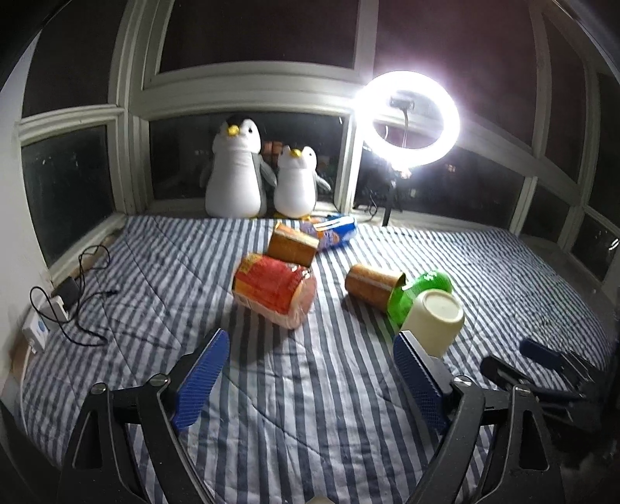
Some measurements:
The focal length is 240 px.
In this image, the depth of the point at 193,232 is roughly 54.5 cm.
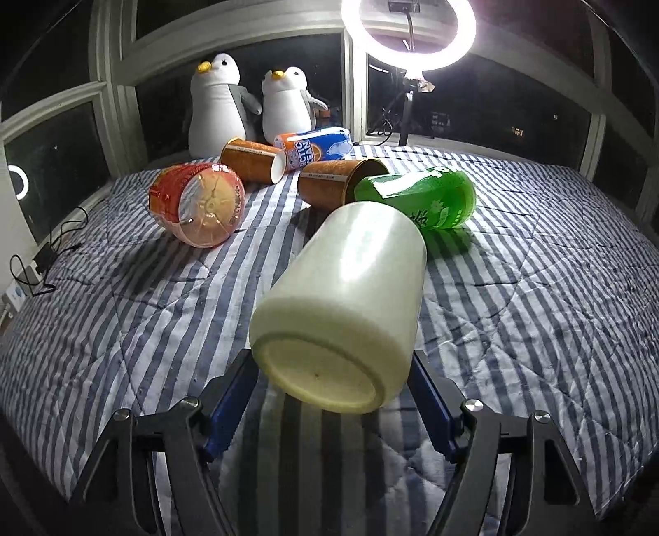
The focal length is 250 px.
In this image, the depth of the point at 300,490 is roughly 9.9 cm.
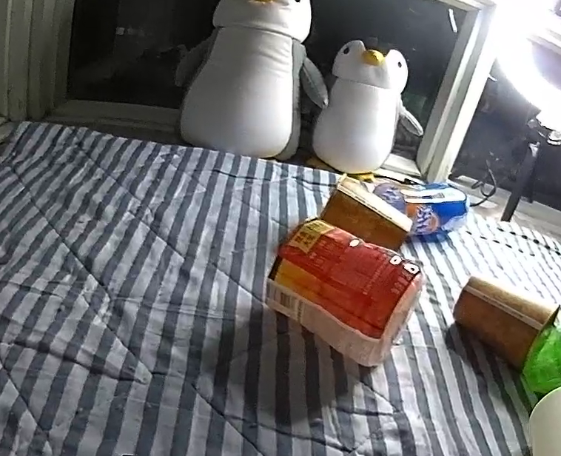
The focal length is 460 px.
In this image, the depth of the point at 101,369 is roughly 28.6 cm.
